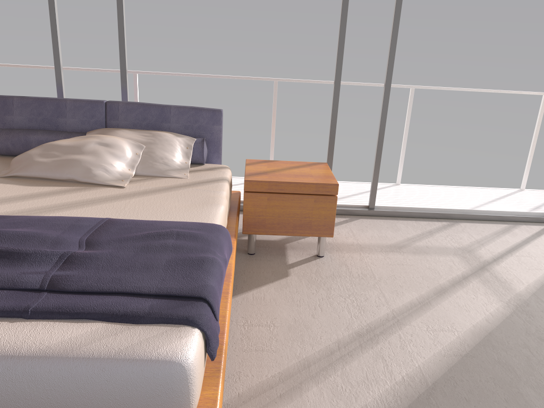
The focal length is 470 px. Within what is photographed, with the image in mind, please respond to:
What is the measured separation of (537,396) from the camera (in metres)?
2.12

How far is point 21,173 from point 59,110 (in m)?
0.74

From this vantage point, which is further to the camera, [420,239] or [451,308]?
[420,239]

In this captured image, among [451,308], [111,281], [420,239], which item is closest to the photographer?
[111,281]

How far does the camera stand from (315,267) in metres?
3.20

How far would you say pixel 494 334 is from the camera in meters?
2.56

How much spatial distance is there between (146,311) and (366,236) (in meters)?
2.50

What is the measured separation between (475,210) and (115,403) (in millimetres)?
3749

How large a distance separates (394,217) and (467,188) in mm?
1219

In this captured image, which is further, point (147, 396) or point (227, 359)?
point (227, 359)

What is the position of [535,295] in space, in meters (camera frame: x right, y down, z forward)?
(1.68, 0.58, 2.99)

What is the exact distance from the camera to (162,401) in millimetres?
1400

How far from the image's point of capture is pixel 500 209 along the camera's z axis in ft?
14.3

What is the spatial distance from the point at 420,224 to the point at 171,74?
267 centimetres

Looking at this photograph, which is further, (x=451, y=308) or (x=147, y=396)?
(x=451, y=308)

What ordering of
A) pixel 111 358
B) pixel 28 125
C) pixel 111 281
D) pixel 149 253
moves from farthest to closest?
pixel 28 125 > pixel 149 253 > pixel 111 281 > pixel 111 358

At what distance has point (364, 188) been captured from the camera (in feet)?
15.5

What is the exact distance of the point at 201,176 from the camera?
307 centimetres

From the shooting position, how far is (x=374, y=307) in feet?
9.02

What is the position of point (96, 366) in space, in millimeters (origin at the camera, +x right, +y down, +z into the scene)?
(-506, 469, 1357)

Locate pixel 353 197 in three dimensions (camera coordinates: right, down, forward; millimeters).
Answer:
(765, -57, 4422)

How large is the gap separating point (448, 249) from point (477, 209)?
938 millimetres

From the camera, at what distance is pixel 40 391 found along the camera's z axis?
136cm
